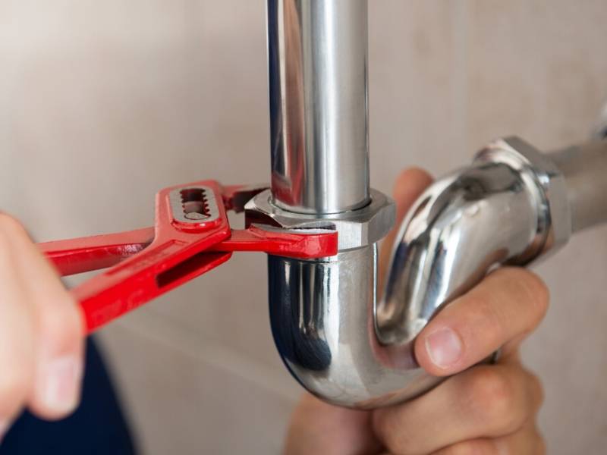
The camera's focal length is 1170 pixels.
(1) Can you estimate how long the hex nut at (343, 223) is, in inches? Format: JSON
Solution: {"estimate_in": 1.9}
